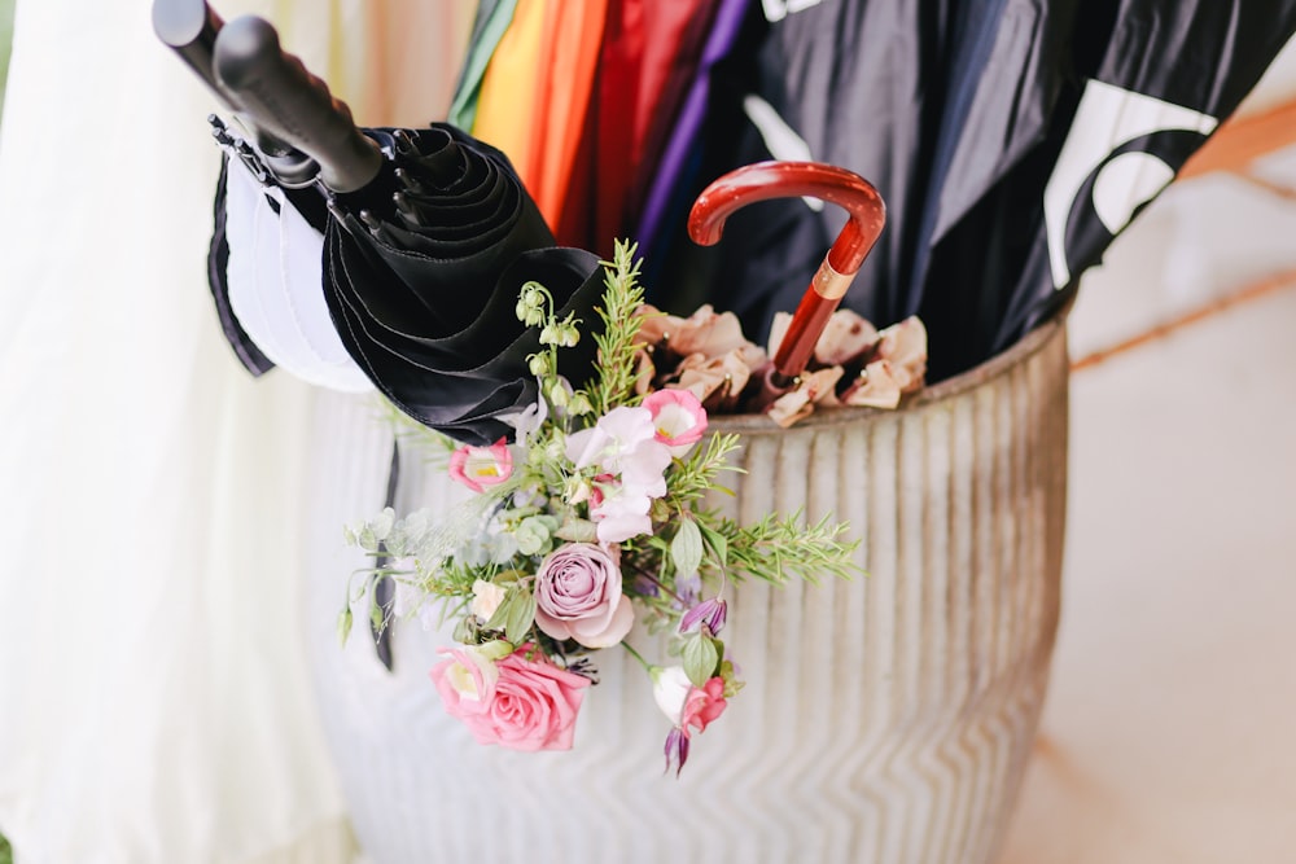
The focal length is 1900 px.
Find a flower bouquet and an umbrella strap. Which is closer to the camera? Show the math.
Flower bouquet: pixel (589, 540), depth ≈ 105.9 cm
Umbrella strap: pixel (385, 583), depth ≈ 120.7 cm
Depths: 105.9 < 120.7
Closer: flower bouquet
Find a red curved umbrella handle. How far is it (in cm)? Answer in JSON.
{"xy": [836, 255], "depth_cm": 109.1}
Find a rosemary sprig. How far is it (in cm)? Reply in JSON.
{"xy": [617, 332], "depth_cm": 106.6}
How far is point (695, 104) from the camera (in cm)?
134.0
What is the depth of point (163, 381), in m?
1.354
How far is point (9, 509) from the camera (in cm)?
133.6
